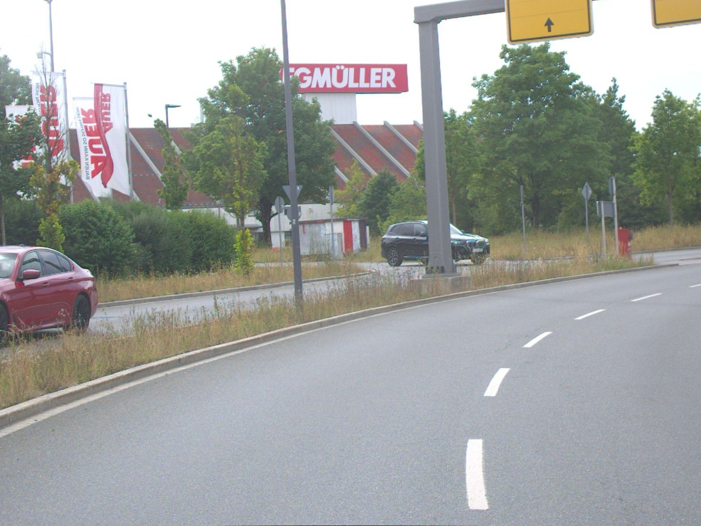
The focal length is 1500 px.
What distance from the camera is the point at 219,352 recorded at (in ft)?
60.8

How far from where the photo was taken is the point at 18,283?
22280 mm

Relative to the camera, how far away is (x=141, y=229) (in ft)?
158

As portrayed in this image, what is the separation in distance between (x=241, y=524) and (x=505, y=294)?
2600 cm

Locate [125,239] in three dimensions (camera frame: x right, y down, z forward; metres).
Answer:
(-7.11, -0.72, 47.36)

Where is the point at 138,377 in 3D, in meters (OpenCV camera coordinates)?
(-2.20, 1.18, 15.54)

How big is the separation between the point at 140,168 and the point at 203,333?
36.8 m

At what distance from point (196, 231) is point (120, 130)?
6035 millimetres

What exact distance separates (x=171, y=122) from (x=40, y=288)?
3556cm

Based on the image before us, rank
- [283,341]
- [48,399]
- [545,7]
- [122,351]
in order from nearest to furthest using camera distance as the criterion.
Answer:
[48,399] < [122,351] < [283,341] < [545,7]

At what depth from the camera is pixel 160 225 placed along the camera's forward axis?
49.5m

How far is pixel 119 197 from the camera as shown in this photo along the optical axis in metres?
51.1

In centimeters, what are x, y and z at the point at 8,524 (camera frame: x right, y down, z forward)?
(-182, 138, 798)

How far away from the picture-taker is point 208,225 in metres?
52.4

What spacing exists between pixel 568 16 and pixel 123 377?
20.8 metres

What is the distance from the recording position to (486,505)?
877 cm

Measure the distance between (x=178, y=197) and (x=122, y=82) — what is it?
526 cm

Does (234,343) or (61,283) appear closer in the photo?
(234,343)

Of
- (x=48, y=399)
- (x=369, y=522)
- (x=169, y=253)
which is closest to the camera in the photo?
(x=369, y=522)

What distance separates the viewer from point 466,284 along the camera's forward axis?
114 feet

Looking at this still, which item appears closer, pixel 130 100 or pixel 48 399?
pixel 48 399

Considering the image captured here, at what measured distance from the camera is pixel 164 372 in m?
16.3

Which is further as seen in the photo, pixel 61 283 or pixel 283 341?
pixel 61 283
